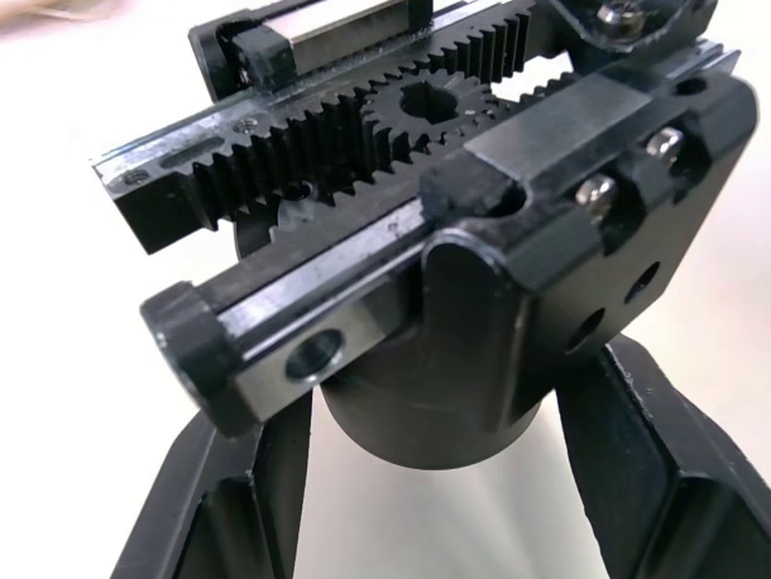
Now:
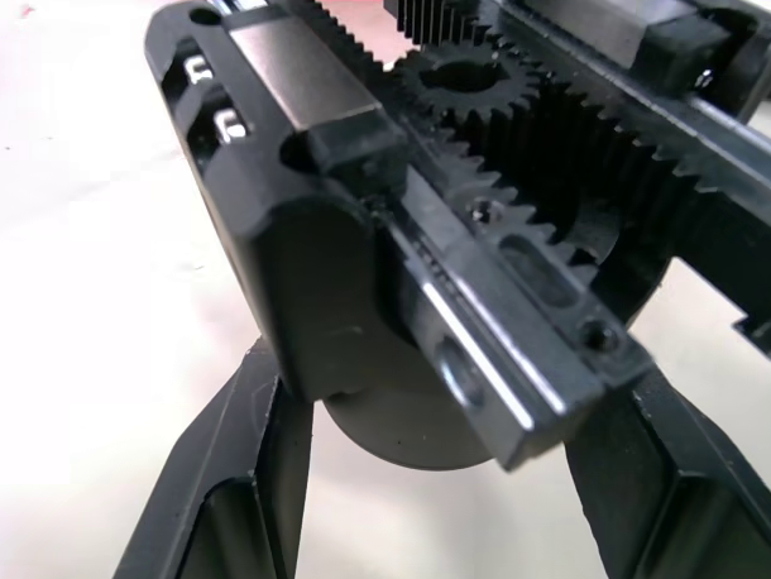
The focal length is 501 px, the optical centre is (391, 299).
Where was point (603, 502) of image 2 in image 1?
on the gripper
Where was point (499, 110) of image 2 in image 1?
moved
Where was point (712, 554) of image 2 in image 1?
on the gripper
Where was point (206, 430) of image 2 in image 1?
on the gripper
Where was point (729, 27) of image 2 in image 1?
moved
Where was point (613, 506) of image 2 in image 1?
on the gripper
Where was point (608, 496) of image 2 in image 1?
on the gripper
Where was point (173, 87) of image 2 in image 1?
moved
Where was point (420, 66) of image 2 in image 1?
moved
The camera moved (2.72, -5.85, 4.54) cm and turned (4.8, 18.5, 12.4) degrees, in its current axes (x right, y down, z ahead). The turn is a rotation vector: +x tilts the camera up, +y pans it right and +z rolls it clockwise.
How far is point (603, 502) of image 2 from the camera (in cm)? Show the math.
In image 1: it moves with the camera, so can't triangulate
Depth ≈ 7.6 cm
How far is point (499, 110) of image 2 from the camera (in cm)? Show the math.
In image 1: it moved, so can't triangulate
Depth ≈ 6.2 cm
